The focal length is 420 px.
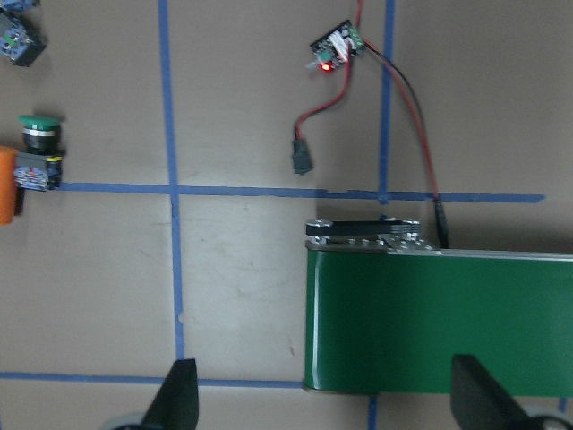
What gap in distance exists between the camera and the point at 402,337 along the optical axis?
0.425m

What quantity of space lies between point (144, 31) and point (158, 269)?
26.5 cm

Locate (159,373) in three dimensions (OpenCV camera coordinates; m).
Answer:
(-0.161, 0.196, 0.519)

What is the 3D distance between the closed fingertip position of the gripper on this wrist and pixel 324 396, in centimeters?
40.2

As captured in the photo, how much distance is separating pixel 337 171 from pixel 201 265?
193mm

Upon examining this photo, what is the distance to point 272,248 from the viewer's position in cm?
48.8

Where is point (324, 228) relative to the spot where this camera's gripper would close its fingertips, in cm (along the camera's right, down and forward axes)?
(2.3, -4.5, 25.2)

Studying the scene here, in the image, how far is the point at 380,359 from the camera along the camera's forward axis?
16.91 inches

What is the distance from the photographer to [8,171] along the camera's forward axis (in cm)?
44.2

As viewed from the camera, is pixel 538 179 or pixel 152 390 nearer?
pixel 538 179

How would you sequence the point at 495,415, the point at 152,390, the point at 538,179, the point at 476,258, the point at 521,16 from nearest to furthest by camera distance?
the point at 495,415 → the point at 476,258 → the point at 521,16 → the point at 538,179 → the point at 152,390

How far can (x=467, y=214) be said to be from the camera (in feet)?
1.573

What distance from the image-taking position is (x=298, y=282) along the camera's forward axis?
49.5cm

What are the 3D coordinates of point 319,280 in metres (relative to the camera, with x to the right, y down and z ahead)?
(0.030, 0.064, 0.415)

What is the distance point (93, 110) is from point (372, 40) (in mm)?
316

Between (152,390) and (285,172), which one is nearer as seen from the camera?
(285,172)

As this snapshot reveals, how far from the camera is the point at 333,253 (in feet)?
1.345

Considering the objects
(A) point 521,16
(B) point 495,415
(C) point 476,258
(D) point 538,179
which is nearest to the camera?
(B) point 495,415

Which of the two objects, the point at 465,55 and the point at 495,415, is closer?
the point at 495,415

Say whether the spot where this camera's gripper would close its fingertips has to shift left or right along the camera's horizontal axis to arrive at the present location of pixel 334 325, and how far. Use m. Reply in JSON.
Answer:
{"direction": "right", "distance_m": 0.034}

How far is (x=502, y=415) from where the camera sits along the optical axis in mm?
110

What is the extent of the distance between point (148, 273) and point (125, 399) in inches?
6.73

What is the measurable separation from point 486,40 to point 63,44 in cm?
45.6

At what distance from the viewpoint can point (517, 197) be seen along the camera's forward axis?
47.5cm

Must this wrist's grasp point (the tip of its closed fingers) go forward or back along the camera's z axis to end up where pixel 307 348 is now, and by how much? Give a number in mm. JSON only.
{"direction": "forward", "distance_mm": 272}

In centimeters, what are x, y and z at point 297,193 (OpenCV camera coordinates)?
(1.0, -2.6, 47.6)

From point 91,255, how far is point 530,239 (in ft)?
1.693
